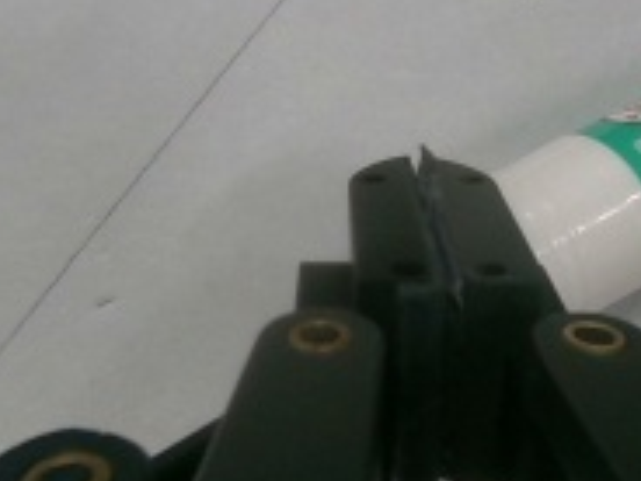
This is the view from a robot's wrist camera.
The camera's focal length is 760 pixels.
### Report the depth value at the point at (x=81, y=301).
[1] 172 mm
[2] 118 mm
2

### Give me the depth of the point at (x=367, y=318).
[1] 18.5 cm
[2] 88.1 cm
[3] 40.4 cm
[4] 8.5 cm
4

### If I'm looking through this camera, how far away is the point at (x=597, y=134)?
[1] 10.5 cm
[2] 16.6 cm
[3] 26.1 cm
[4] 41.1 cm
1

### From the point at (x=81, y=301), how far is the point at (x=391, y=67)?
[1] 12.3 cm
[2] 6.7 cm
2

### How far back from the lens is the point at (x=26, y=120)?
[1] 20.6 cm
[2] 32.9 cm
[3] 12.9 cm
3

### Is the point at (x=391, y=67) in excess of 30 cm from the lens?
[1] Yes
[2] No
2

